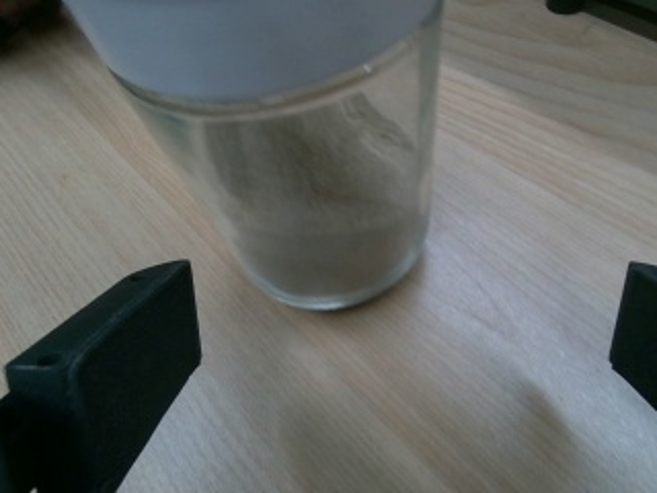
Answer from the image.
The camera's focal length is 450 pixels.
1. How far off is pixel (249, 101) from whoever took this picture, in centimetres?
8.7 centimetres
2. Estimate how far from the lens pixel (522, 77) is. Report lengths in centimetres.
19.4 centimetres
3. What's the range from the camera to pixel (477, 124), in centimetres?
18.2 centimetres
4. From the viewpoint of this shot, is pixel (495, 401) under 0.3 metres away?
yes
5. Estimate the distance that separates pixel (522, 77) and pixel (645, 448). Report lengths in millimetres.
154 millimetres
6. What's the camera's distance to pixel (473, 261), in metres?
0.151 metres
